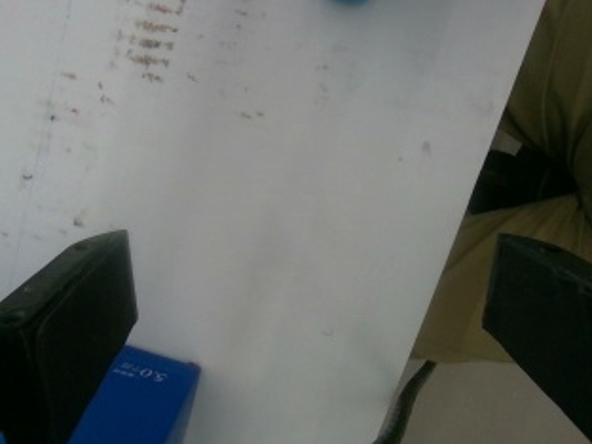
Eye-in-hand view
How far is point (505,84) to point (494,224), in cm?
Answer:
18.5
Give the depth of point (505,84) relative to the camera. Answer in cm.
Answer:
27.7
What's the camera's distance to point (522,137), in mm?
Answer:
460
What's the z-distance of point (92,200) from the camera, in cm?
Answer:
28.7
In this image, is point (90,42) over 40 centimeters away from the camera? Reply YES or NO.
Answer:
NO
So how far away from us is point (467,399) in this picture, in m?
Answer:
0.829
